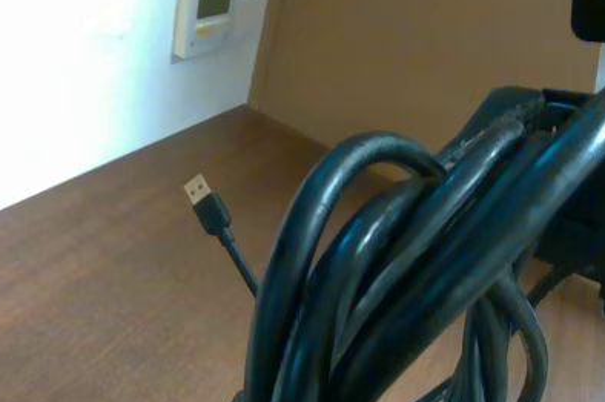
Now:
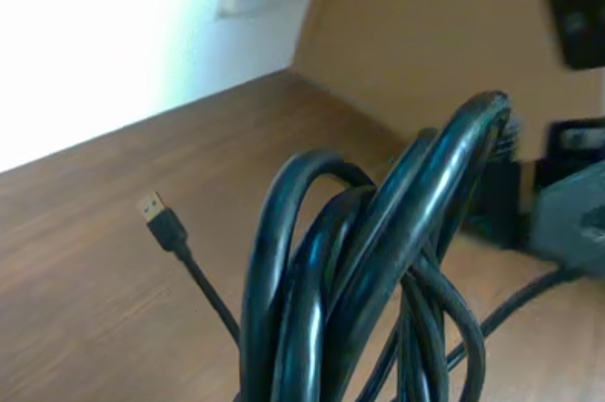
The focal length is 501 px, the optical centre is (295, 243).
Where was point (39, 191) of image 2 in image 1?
[0, 243]
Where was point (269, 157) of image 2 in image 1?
[230, 193]
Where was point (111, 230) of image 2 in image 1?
[75, 278]
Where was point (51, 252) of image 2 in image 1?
[15, 304]
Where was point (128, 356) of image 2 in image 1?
out of view
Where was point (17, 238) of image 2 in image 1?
out of view
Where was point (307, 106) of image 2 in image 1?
[266, 140]
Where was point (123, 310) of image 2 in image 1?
[91, 357]
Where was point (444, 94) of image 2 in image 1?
[396, 121]
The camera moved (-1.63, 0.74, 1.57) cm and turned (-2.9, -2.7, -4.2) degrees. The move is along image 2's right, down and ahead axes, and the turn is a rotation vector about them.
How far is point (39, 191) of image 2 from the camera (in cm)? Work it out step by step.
Match in image 1: (0, 243)
Lens distortion: small
Without the rotation = (0, 243) rotated by (2.9, 2.7, 4.2) degrees = (32, 198)
Shift in x = 32 - 39 = -7 px, too small to triangulate
Estimated depth ≈ 55.9 cm
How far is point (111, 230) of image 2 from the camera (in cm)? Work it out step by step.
Match in image 1: (75, 278)
Lens distortion: small
Without the rotation = (75, 278) rotated by (2.9, 2.7, 4.2) degrees = (102, 237)
Shift in x = 102 - 111 = -9 px, too small to triangulate
Estimated depth ≈ 54.8 cm
